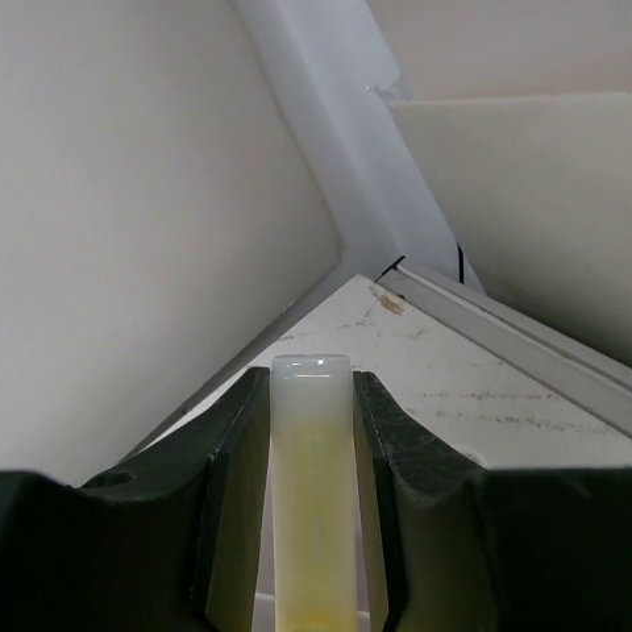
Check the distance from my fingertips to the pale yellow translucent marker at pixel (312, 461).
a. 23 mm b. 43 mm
a.

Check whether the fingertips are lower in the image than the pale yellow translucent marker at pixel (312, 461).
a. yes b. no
b.

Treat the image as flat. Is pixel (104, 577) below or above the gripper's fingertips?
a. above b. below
b.

